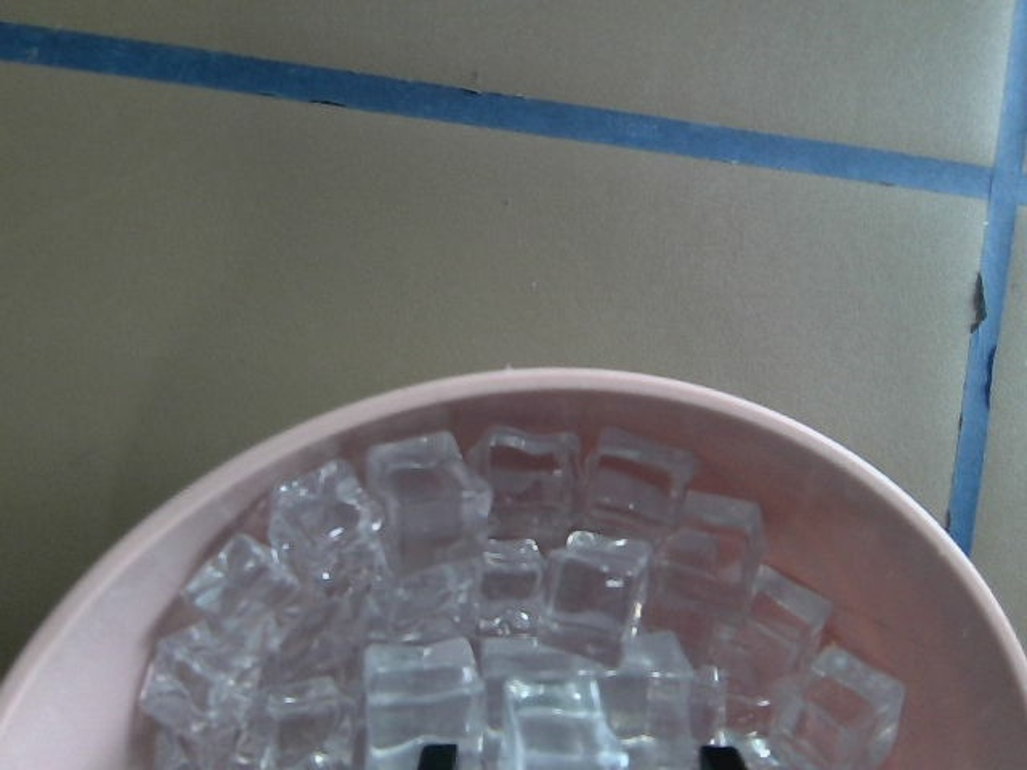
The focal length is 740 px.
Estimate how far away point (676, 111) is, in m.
0.22
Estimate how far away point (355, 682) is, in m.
0.17
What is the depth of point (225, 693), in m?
0.17
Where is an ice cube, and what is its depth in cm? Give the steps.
Pixel: (530, 469)
Opposite edges: (516, 538), (527, 433)
Apparent size = √((527 - 516)² + (538 - 433)²) = 106 px
True size ≈ 2.5 cm
Distance = focal length × true size / apparent size = 740 × 2.5 / 106 = 17.5 cm
